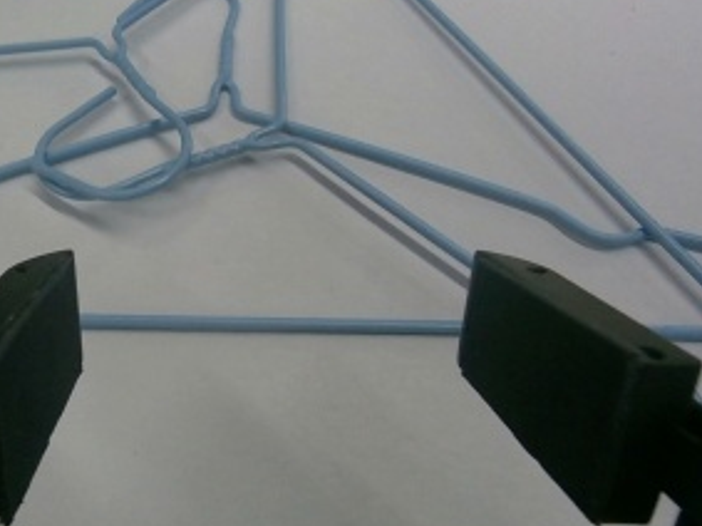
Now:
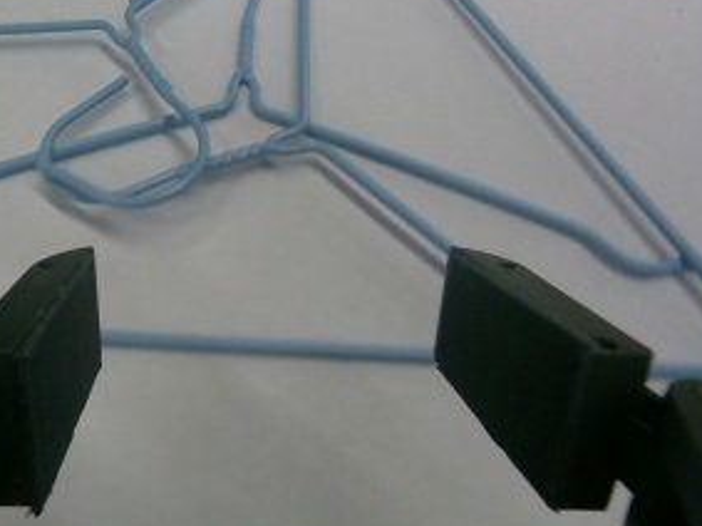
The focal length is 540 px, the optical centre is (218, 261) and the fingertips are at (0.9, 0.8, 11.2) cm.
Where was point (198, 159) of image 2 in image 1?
[181, 155]
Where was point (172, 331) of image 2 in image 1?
[159, 313]
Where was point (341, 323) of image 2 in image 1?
[322, 301]
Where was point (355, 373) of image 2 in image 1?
[337, 346]
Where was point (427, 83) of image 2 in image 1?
[398, 83]
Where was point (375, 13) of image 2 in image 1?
[346, 23]
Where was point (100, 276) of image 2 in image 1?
[80, 278]
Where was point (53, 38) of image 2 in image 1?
[46, 56]
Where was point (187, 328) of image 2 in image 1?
[174, 310]
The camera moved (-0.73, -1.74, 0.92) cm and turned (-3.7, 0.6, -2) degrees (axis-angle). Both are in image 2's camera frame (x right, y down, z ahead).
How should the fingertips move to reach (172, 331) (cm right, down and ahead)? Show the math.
In image 1: (159, 313)
Lens distortion: small
Corrected for the turn = (159, 313) rotated by (3.7, -0.6, 2) degrees = (152, 276)
Shift in y = 276 - 331 = -55 px
Pixels from centre = 276 - 261 = 15 px
Depth = (focal length × move down - pixels from centre × move ahead) / shift = (540 × (-1.74) - 15 × 0.92) / (-55) = (-939.6 - 13.8) / (-55) = -953.4 / (-55) = 17.3 cm
Right of the camera = (x - centre x) × depth / focal length = (172 - 218) × 17.3 / 540 = -1.5 cm
Down from the camera = (y - centre y) × depth / focal length = (331 - 261) × 17.3 / 540 = 2.2 cm
Offset = (right, down, depth) - fingertips = (-1.5, 2.2, 17.3) - (0.9, 0.8, 11.2) = (-2.4, 1.4, 6.1) cm
Between the fingers? no
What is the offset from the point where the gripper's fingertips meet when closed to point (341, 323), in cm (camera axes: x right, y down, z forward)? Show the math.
In image 1: (322, 301)
Lens distortion: small
Corrected for the turn = (322, 301) rotated by (3.7, -0.6, 2) degrees = (315, 270)
Shift in y = 270 - 323 = -53 px
Pixels from centre = 270 - 261 = 9 px
Depth = (focal length × move down - pixels from centre × move ahead) / shift = (540 × (-1.74) - 9 × 0.92) / (-53) = (-939.6 - 8.28) / (-53) = -947.88 / (-53) = 17.9 cm
Right of the camera = (x - centre x) × depth / focal length = (341 - 218) × 17.9 / 540 = 4.1 cm
Down from the camera = (y - centre y) × depth / focal length = (323 - 261) × 17.9 / 540 = 2.1 cm
Offset = (right, down, depth) - fingertips = (4.1, 2.1, 17.9) - (0.9, 0.8, 11.2) = (3.2, 1.3, 6.7) cm
Between the fingers? no
